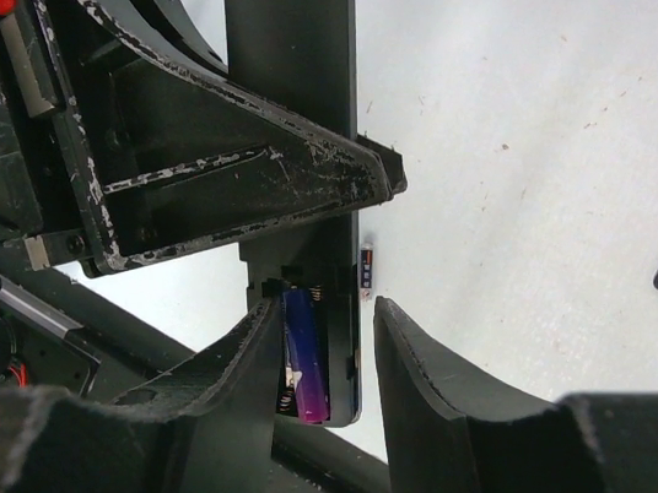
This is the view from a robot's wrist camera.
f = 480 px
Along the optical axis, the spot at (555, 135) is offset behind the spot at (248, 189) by 20.1 cm.
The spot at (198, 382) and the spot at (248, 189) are 7.0 cm apart.
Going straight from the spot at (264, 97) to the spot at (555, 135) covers 26.9 cm.
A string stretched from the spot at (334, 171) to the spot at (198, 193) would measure 4.2 cm.
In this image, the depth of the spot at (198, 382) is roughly 8.4 cm.
